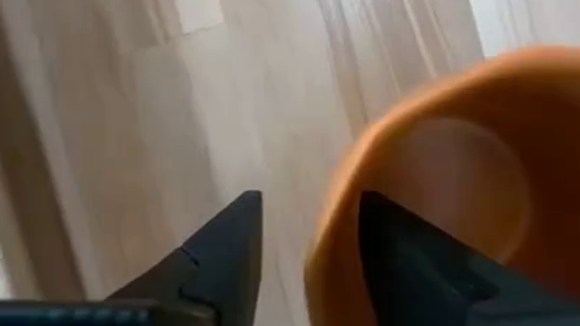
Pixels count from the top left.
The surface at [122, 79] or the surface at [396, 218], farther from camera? The surface at [122, 79]
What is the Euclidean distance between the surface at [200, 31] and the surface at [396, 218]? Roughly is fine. 12 cm
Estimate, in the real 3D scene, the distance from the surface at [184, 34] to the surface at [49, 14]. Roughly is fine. 6 cm
